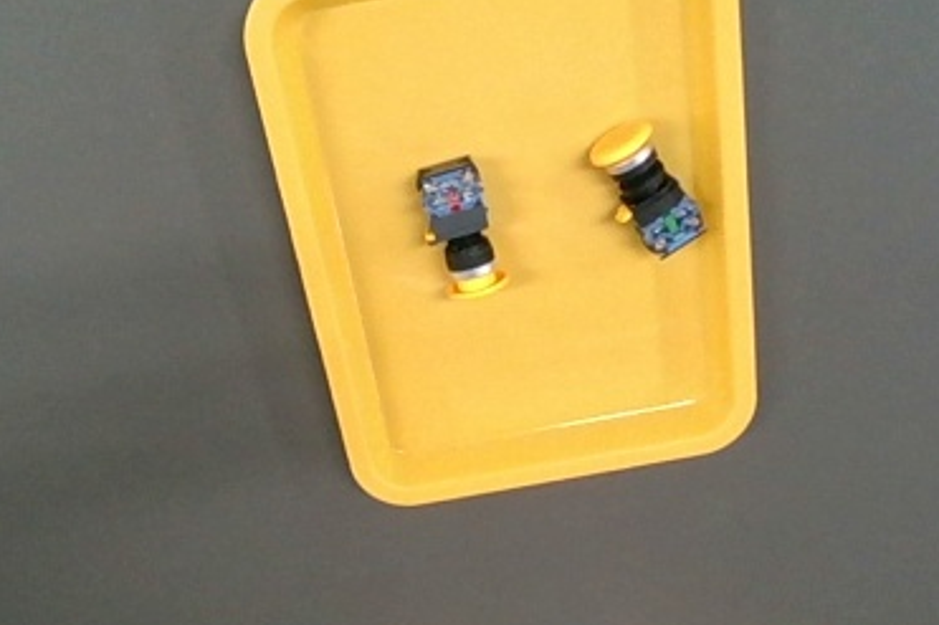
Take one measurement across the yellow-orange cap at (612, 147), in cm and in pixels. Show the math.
True size ~ 3.8 cm
Edge pixels: (590, 161), (648, 126)
Size in pixels = sqrt((648 - 590)**2 + (161 - 126)**2) = 68 px
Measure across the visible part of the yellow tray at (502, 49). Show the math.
True size ~ 26.7 cm
Edge pixels: (295, 248), (745, 166)
Size in pixels = sqrt((745 - 295)**2 + (248 - 166)**2) = 457 px
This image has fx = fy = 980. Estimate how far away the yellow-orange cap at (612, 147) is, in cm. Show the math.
Distance = focal length * true size / size in pixels = 980 * 3.8 / 68 = 54.8 cm
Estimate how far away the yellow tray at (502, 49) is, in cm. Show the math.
Distance = focal length * true size / size in pixels = 980 * 26.7 / 457 = 57.3 cm
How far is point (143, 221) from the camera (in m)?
0.589
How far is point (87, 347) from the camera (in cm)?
62.2
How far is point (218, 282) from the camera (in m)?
0.608
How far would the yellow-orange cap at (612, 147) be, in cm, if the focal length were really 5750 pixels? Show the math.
Distance = focal length * true size / size in pixels = 5750 * 3.8 / 68 = 321.3 cm
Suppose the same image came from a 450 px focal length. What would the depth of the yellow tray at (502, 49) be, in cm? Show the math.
Distance = focal length * true size / size in pixels = 450 * 26.7 / 457 = 26.3 cm
